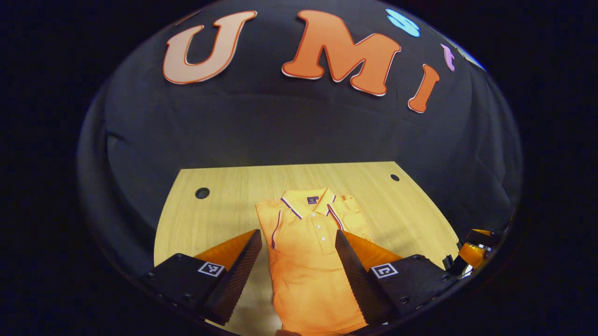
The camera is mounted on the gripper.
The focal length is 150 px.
d(point (x=388, y=143), the light wooden table at (x=215, y=219)) = 0.82 metres
point (x=226, y=215) to the orange polo shirt at (x=306, y=261) straight line = 0.28 metres
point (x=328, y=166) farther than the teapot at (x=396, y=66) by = not visible
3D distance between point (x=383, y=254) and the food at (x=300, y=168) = no food in view
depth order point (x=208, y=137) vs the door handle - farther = door handle not found
how much farther point (x=280, y=258) is than point (x=341, y=248) = 0.19 metres
